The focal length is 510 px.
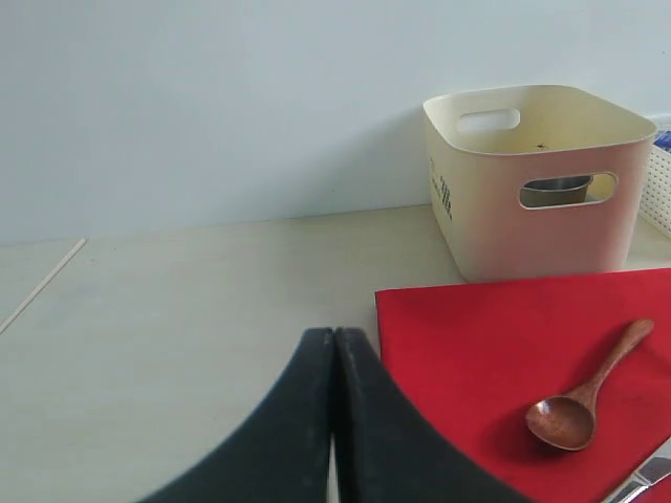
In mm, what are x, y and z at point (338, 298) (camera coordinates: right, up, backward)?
(4, -69, -512)

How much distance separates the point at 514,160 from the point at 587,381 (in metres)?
0.172

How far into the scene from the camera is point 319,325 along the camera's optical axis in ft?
1.559

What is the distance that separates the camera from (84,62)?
1.914 ft

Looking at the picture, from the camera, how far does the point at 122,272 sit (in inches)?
23.87

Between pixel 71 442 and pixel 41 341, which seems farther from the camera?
pixel 41 341

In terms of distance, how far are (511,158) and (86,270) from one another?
495mm

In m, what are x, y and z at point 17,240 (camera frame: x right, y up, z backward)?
(-0.419, -0.016, -0.690)

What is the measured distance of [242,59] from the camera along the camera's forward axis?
0.589 meters

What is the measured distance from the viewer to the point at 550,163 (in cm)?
41.4

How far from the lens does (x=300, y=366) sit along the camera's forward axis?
95 millimetres

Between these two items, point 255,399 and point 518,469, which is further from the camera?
point 255,399

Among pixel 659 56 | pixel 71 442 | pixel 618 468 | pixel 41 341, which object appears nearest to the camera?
pixel 618 468

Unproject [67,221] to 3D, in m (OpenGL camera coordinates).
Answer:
(-0.347, 0.009, -0.680)

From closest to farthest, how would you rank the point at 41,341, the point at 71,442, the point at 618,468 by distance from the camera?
1. the point at 618,468
2. the point at 71,442
3. the point at 41,341

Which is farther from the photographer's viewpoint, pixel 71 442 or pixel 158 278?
pixel 158 278

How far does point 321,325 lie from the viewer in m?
0.475

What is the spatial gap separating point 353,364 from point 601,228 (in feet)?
1.382

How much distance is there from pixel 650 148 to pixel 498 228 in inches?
5.36

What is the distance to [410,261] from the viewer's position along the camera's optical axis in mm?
562

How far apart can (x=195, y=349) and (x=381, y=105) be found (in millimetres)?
352

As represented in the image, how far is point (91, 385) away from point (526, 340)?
356 mm

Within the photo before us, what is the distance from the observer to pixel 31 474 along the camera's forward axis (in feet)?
1.176
